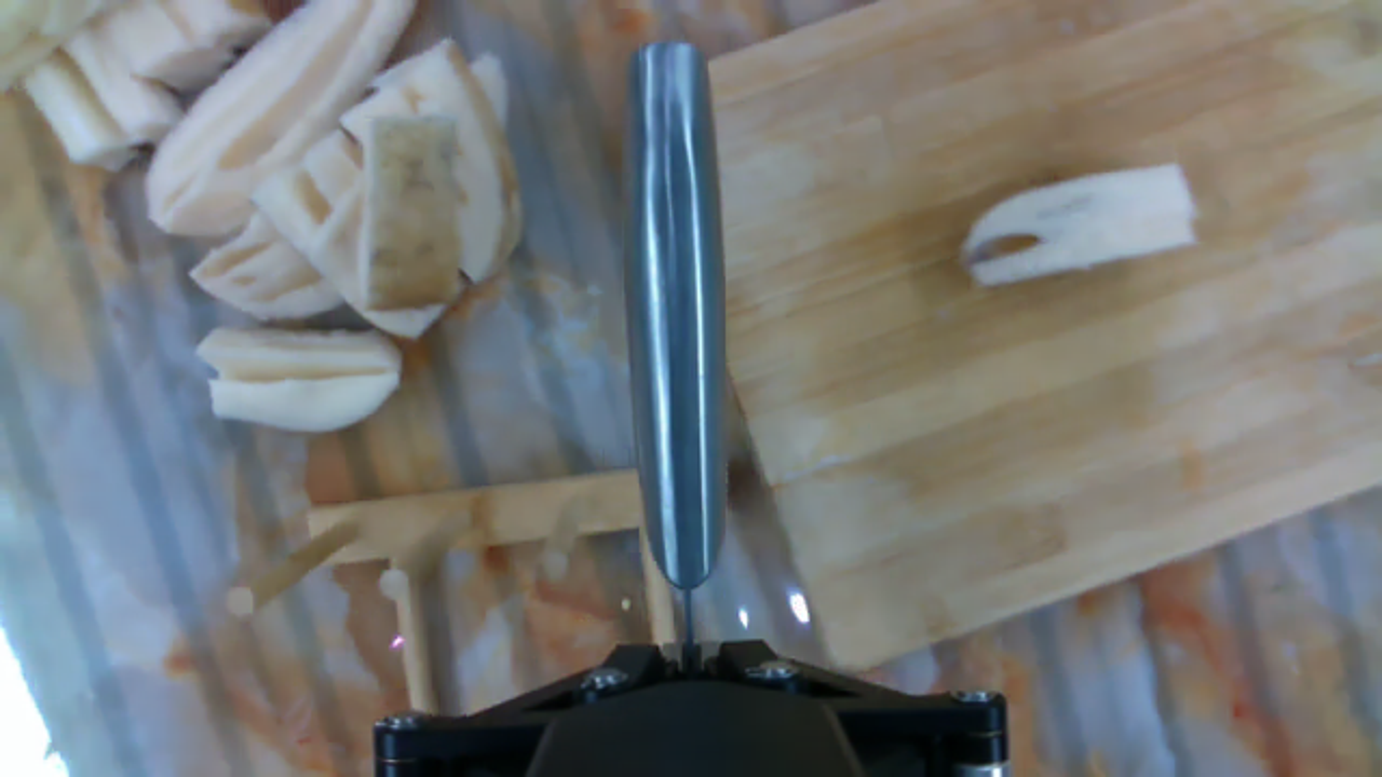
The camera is 14.9 inches above the table.
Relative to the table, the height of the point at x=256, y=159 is 0.8 inches.
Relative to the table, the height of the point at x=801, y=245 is 0.7 inches.
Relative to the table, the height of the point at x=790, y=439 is 0.7 inches.
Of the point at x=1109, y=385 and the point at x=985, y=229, the point at x=985, y=229 is higher.
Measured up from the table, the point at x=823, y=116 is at 0.6 inches.
